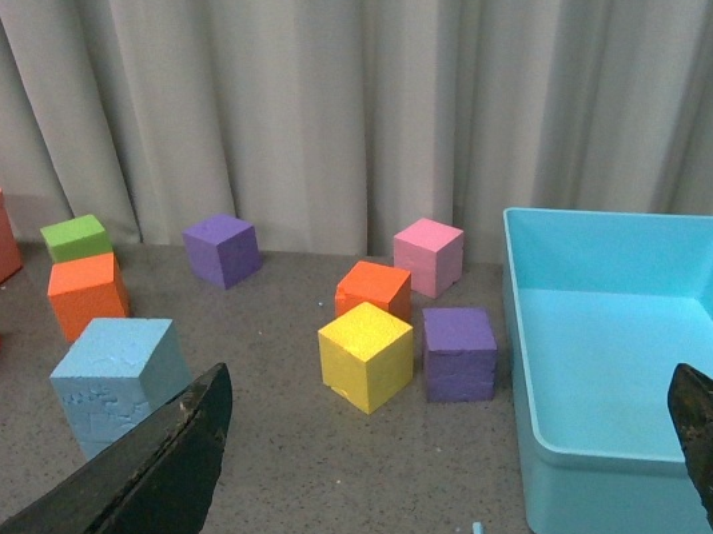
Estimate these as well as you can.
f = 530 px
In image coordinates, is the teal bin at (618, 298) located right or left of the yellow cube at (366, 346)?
right
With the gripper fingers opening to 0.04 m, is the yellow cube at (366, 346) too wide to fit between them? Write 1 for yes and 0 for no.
1
